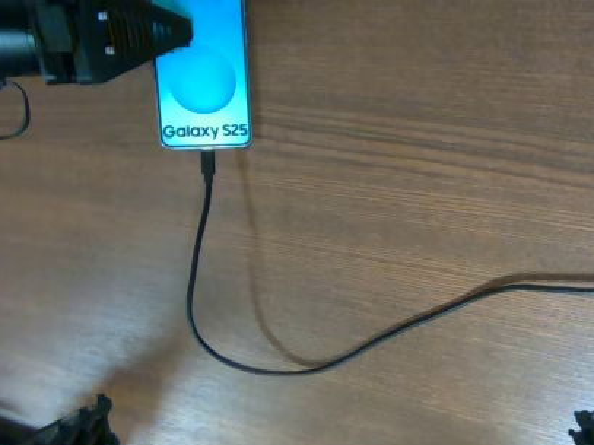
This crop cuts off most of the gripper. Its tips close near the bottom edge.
For alignment with the phone, the direction of travel is left.
Ignoring sideways offset, the phone is ahead of the fingertips along the gripper's pointing direction by 31.7 centimeters.
In the wrist view, the vertical jog that puts the tool tip in line with the phone is 2.9 centimeters up.
